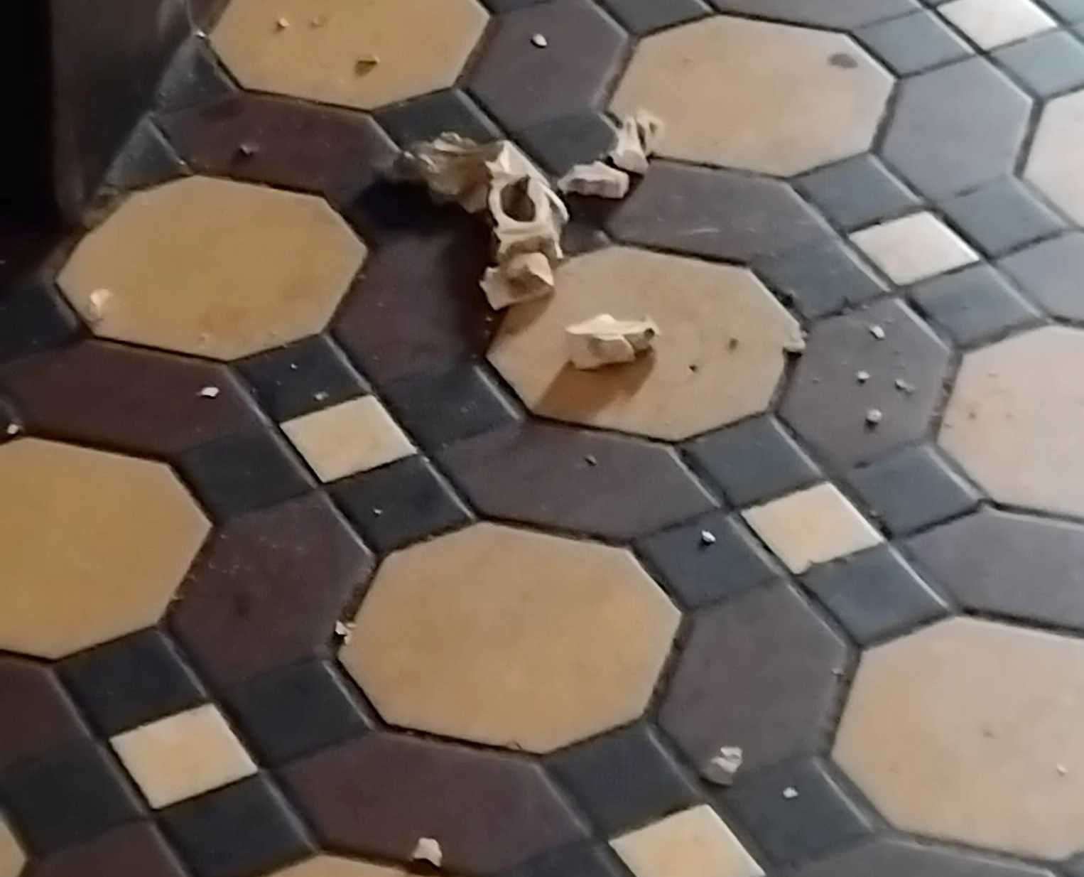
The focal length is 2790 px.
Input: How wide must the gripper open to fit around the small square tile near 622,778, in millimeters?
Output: 56 millimeters
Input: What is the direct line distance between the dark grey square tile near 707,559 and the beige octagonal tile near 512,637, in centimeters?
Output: 8.5 centimeters
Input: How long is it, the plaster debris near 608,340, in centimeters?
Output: 3.8 centimeters
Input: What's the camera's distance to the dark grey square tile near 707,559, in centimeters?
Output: 108.9 centimeters
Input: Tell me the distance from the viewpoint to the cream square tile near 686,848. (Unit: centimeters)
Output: 100.6 centimeters
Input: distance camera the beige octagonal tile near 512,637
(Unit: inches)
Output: 41.8 inches
